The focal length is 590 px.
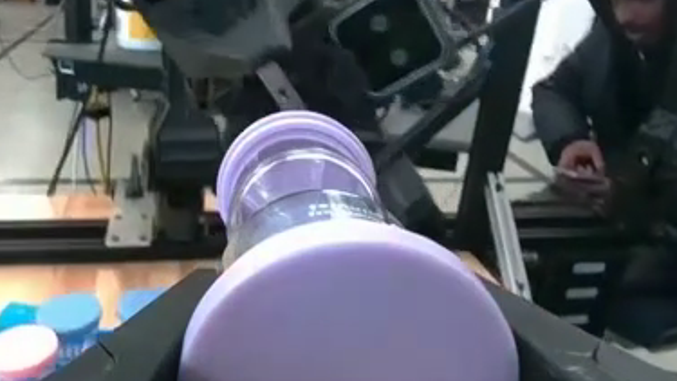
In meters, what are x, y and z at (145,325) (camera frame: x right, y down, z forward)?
(-0.026, 0.018, 0.076)

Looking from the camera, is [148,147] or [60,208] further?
[60,208]

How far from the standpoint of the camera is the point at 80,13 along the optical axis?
3.247 feet

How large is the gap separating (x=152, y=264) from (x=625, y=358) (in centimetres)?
61.9

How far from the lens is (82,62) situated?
953 mm

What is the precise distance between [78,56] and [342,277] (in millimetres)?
1018

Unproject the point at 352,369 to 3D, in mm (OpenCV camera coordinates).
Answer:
(2, 22, 71)

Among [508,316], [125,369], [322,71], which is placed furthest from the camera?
[322,71]

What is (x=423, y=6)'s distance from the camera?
0.270 metres

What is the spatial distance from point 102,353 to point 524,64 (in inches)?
26.19

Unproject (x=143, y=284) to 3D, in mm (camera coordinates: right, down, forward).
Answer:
(-207, 99, 600)

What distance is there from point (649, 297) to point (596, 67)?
0.519m

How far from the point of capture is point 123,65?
0.931 metres

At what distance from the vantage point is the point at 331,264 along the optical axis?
0.226ft

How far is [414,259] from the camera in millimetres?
70

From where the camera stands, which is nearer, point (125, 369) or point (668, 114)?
point (125, 369)

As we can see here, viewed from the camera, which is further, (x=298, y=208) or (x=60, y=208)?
(x=60, y=208)

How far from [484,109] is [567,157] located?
0.780 m

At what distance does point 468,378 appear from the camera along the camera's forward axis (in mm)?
74

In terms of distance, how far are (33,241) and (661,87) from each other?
784 mm

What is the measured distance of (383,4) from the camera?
0.271 metres

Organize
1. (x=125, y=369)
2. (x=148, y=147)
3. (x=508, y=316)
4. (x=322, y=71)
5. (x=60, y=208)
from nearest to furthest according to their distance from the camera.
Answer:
(x=125, y=369)
(x=508, y=316)
(x=322, y=71)
(x=148, y=147)
(x=60, y=208)

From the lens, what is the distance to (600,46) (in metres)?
1.383
